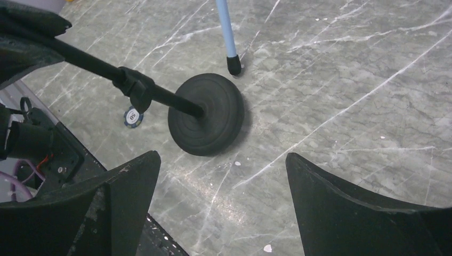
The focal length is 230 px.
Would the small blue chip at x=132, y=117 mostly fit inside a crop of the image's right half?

no

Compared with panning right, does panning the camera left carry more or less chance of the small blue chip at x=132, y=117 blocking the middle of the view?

more

